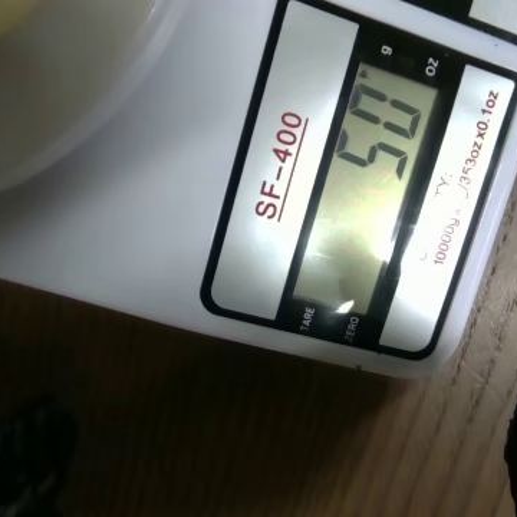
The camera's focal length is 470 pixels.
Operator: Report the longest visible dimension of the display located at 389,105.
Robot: Around 0.052 meters
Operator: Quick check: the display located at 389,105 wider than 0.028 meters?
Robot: No
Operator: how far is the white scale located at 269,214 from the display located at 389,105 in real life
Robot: Around 0.035 meters
